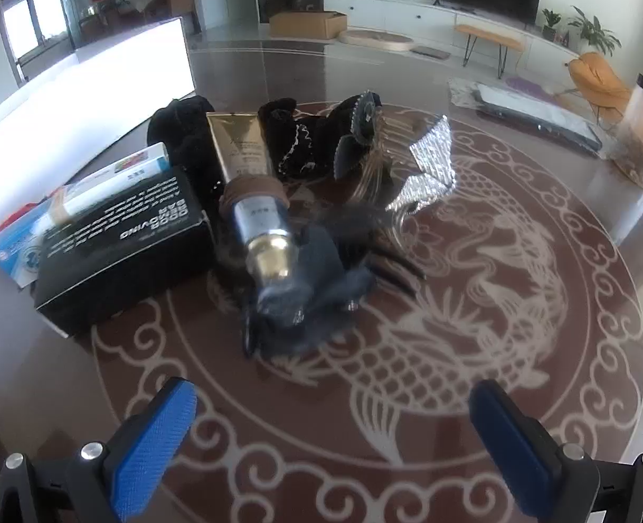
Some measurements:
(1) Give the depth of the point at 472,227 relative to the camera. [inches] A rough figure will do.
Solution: 7 inches
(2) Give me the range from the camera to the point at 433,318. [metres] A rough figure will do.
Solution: 0.14 metres
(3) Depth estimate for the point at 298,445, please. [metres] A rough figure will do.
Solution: 0.11 metres
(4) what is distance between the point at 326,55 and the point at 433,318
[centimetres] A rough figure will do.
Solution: 42 centimetres
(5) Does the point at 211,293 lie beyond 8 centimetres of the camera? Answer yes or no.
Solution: yes
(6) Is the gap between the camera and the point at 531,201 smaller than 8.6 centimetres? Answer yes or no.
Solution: no
